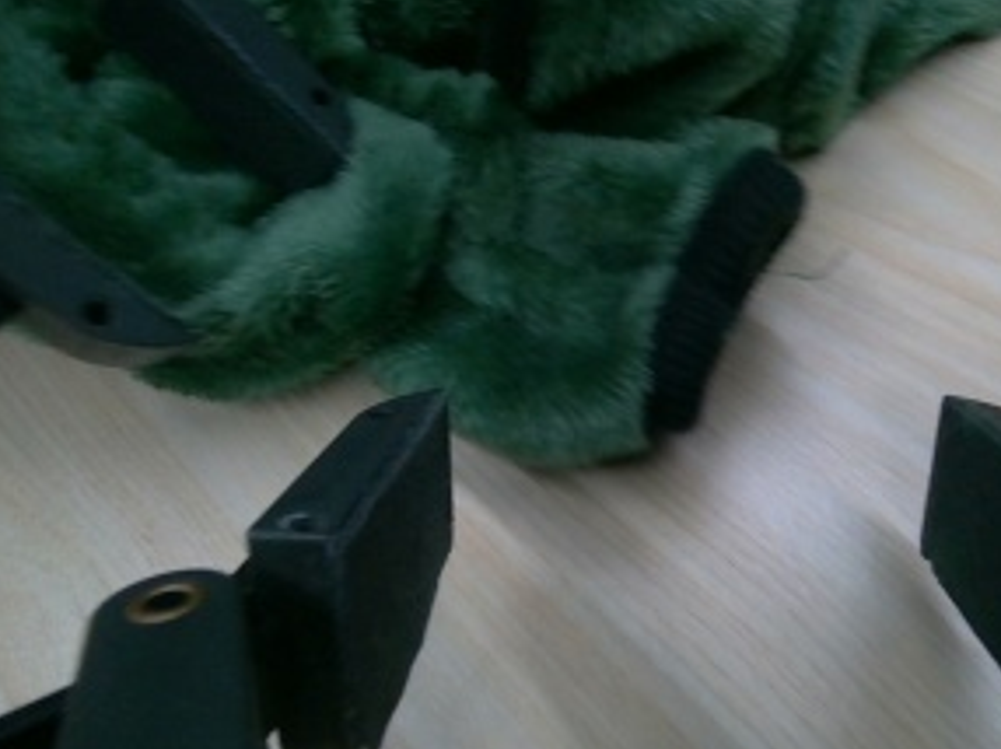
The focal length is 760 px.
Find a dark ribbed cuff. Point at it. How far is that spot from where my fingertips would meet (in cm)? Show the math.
Where the fingertips would meet: pixel (675, 429), depth ≈ 11.2 cm
Dark ribbed cuff: pixel (754, 215), depth ≈ 10.9 cm
Ahead = object depth - fingertip depth = 10.9 - 11.2 = -0.3 cm
Right of the fingertips ≈ 1.1 cm
Down from the fingertips ≈ -3.1 cm
Distance = √(ahead² + right² + down²) = √((-0.3)² + 1.1² + (-3.1)²) = 3.3 cm
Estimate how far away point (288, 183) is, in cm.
12.6
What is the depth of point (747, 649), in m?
0.109
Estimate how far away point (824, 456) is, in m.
0.122
